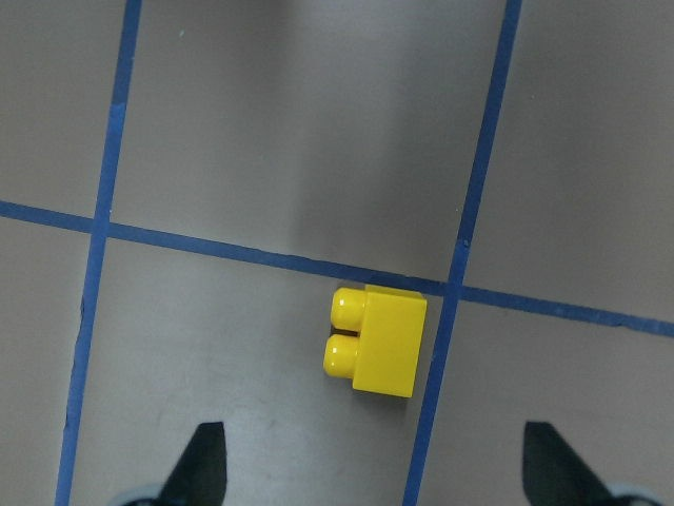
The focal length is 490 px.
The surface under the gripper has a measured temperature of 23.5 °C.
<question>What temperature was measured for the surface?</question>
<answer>23.5 °C</answer>
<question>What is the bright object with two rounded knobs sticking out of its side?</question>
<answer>It is a toy building block.</answer>
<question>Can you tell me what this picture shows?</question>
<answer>A yellow toy building block with two studs lies on a grey surface marked with crossing blue lines, with dark gripper fingertips at the bottom edge.</answer>
<question>Give me the range from the camera to the spot at [257, 47]. Use a full sentence.</question>
<answer>The range from the camera to the spot at [257, 47] is 12.3 inches.</answer>
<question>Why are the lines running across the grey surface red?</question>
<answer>The lines are actually blue, not red.</answer>
